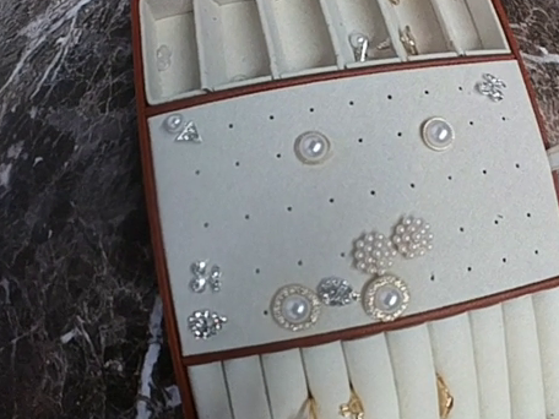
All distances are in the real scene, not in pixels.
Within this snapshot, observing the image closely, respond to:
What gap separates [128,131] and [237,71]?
2.12 inches

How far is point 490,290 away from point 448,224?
0.03m

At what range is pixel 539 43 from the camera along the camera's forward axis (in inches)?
6.74

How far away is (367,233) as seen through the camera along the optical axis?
139 millimetres

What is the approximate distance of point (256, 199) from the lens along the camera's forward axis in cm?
14.2

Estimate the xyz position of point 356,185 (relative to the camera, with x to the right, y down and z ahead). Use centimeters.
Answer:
(2.6, -0.8, 14.1)

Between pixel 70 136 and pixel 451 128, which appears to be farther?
pixel 70 136

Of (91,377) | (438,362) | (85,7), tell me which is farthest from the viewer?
(85,7)

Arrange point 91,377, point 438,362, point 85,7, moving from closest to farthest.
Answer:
point 438,362 < point 91,377 < point 85,7

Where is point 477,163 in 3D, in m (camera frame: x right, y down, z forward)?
(0.071, -0.017, 0.141)

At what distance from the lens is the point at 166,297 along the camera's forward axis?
139mm

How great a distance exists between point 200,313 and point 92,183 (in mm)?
79

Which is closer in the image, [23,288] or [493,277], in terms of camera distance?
[493,277]

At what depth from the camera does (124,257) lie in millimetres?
165

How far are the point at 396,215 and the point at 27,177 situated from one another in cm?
16.1

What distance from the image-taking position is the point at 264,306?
13.7 centimetres

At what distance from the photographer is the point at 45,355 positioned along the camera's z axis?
0.525 ft

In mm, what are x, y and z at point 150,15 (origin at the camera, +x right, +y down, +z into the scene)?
(-54, -82, 159)

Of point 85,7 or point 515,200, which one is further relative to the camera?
point 85,7

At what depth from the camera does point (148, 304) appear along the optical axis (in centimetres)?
16.1

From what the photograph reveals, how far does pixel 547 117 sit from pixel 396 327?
0.12 metres

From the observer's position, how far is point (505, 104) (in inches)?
5.62

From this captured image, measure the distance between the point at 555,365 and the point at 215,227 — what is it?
0.14 meters
